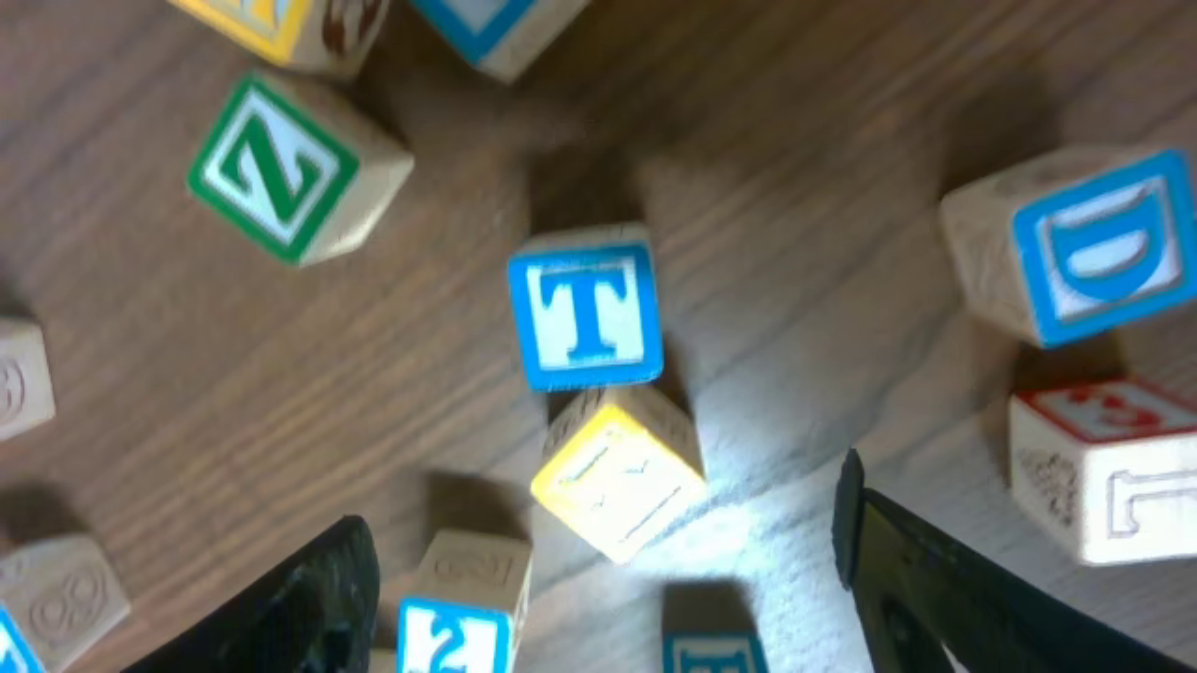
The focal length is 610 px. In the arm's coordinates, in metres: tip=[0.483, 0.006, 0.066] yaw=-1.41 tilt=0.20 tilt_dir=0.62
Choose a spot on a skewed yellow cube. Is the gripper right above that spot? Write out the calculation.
Skewed yellow cube: pixel (618, 473)
Where the gripper would land: (609, 441)
Offset right in the image ≈ 0.002 m
Offset up in the image ≈ -0.008 m
Image right, in the arm's axes = (cos(yaw), sin(yaw)) = (cos(-1.41), sin(-1.41)) = (0.160, -0.987)
Image up, in the arm's axes = (-sin(yaw), cos(yaw)) = (0.987, 0.160)
Move = offset right * image right + offset up * image up = 0.002 * (0.160, -0.987) + (-0.008) * (0.987, 0.160) = (-0.008, -0.003) m
Goal = tip + move = (0.483, 0.006) + (-0.008, -0.003) = (0.475, 0.003) m
Length of the move = sqrt((-0.008)^2 + (-0.003)^2) = 0.009 m
Lined up (within 0.02 m)? 0.009 < 0.02, so yes
